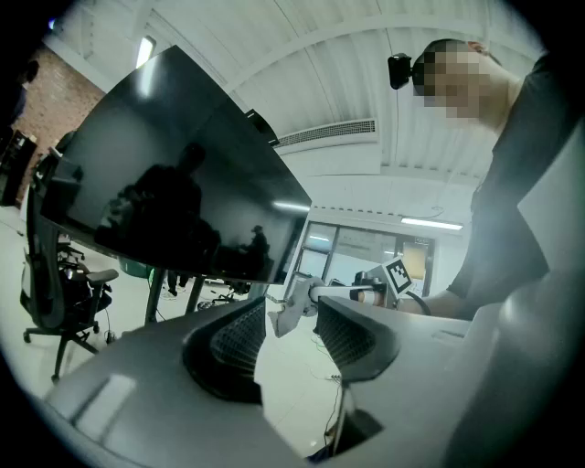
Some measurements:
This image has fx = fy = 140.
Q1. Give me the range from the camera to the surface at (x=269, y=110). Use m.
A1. 1.51 m

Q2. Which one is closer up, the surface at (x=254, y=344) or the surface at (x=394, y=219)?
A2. the surface at (x=254, y=344)

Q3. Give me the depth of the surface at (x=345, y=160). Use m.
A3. 1.64 m

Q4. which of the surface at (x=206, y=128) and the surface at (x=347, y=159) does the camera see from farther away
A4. the surface at (x=347, y=159)

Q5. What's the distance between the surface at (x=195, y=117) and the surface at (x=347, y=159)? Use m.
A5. 1.73 m

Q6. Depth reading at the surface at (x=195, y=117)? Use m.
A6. 0.35 m

